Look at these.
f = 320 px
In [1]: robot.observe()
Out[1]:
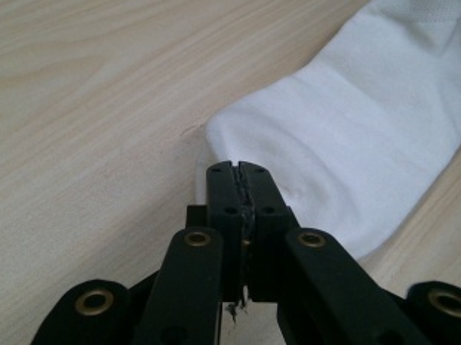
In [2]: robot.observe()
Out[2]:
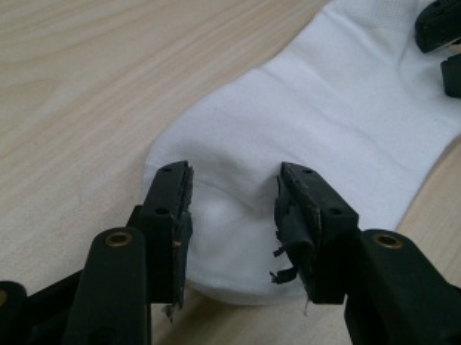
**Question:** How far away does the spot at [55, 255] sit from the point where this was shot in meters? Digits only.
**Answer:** 0.099

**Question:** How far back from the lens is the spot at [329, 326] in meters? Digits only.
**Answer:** 0.107

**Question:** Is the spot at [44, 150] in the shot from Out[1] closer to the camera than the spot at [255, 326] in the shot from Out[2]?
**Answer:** No

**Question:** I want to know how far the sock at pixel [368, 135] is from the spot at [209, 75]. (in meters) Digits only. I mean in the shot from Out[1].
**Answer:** 0.083

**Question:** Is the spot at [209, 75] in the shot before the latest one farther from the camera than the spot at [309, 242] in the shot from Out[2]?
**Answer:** Yes

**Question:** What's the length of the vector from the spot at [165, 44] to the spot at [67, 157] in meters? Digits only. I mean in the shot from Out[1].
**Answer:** 0.081

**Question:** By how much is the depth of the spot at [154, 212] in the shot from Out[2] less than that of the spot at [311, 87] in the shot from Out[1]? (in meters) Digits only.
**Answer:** 0.092

